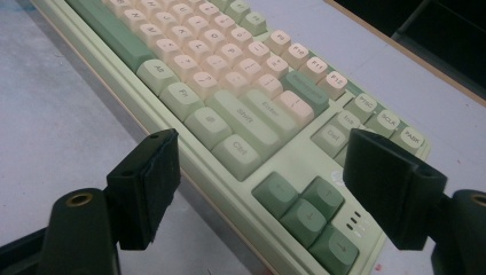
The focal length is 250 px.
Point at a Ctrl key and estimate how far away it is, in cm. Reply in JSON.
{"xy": [233, 151], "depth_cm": 13.0}
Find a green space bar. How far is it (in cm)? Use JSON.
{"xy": [134, 53], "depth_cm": 15.2}
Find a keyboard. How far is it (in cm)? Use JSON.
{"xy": [211, 76], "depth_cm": 16.5}
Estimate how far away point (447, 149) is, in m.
0.246
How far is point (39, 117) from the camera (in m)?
0.139
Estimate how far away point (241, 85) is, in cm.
16.0
